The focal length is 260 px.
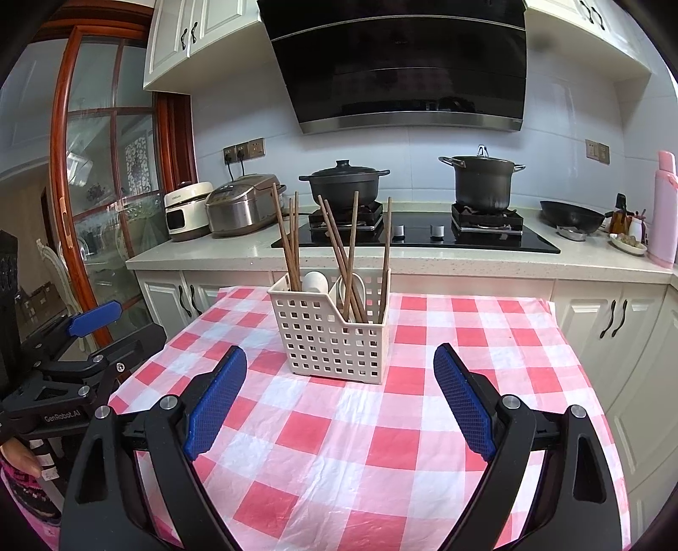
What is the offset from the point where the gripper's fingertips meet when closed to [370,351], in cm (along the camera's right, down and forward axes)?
(3.7, 5.5, 19.8)

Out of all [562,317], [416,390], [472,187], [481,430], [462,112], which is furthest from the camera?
[462,112]

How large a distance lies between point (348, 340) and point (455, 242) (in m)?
0.428

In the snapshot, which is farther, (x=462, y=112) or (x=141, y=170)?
(x=141, y=170)

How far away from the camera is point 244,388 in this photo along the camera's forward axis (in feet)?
1.188

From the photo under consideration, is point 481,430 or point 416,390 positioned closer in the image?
point 481,430

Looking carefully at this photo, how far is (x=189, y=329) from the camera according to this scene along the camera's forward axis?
0.529m

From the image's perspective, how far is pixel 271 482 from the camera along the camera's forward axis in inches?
8.59

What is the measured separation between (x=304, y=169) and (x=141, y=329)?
1146 millimetres

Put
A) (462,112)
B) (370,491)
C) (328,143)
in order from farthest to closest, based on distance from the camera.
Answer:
(328,143), (462,112), (370,491)

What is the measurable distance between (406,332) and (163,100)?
1687 millimetres

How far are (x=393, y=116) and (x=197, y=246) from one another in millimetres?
895

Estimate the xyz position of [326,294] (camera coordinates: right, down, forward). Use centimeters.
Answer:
(-1.7, 1.7, 30.4)

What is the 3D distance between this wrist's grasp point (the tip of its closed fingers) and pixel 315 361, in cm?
24.9

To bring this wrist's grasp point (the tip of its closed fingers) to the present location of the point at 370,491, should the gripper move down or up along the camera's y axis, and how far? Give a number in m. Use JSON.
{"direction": "down", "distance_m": 0.182}

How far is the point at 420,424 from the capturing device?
0.278 meters

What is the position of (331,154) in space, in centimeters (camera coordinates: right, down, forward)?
(-4.2, -55.6, 106.7)

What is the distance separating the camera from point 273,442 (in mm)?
271

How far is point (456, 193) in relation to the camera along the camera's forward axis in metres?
0.753

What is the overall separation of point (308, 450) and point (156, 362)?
37.4cm

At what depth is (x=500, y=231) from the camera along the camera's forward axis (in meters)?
0.659

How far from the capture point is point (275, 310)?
33.8 centimetres

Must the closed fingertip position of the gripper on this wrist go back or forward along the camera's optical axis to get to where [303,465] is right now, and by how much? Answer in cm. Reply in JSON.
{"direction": "forward", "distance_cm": 11.2}

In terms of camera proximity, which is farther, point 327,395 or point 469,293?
point 469,293

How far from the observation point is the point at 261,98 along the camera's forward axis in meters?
1.014

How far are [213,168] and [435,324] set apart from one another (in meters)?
1.373

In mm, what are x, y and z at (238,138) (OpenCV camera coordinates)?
(-527, -729, 1132)
